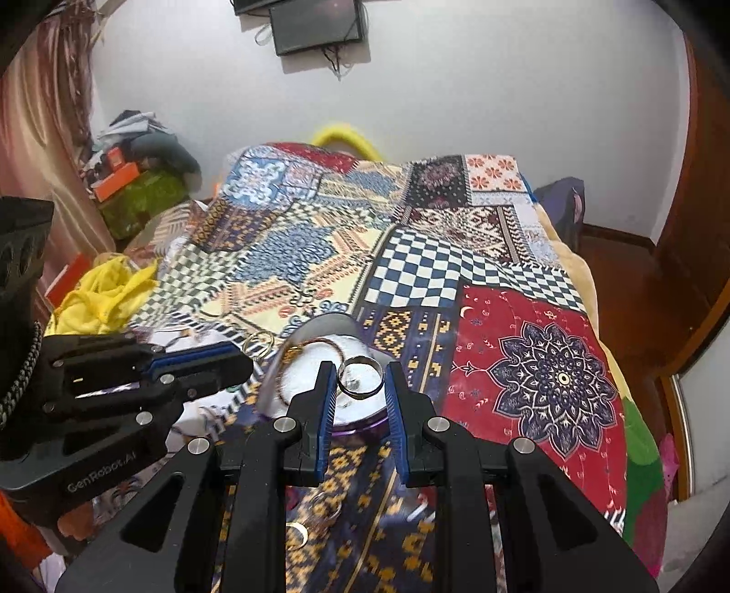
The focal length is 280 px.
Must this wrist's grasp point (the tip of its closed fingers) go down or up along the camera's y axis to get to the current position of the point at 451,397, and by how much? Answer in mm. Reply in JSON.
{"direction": "down", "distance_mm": 30}

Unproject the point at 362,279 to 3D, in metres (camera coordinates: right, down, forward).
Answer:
(0.006, -0.022, 0.281)

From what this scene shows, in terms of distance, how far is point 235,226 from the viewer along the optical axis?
1.622 ft

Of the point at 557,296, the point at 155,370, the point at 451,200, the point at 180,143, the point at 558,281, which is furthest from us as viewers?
the point at 180,143

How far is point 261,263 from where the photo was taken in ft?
1.09

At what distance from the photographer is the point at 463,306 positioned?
0.779 feet

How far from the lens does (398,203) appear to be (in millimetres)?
552

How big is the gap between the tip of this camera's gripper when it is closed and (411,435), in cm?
5.6

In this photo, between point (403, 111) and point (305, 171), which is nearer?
point (305, 171)

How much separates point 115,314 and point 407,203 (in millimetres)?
655

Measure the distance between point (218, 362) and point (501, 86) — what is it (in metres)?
1.41

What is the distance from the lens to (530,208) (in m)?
0.45

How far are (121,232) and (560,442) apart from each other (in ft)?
6.63

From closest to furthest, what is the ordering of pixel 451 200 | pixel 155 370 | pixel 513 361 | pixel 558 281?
pixel 155 370 → pixel 513 361 → pixel 558 281 → pixel 451 200

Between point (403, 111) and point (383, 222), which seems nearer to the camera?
point (383, 222)

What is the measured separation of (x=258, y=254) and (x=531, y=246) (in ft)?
1.32

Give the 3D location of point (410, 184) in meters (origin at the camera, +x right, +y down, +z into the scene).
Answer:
(0.128, -0.278, 0.617)

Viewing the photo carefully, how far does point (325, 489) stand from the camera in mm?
149

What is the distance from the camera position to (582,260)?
1.162 feet

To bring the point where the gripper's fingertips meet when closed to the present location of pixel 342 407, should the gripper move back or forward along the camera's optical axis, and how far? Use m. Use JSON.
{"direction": "forward", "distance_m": 0.042}

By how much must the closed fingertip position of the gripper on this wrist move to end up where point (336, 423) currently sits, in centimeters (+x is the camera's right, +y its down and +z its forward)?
(-1.2, 3.5, 2.5)

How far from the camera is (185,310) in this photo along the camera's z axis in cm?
27.5

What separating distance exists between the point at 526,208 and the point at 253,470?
1.911ft

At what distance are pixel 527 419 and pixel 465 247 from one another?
11.22 inches

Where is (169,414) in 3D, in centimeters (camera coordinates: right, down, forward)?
(-7.3, 4.4, 8.7)

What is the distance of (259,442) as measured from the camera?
69mm
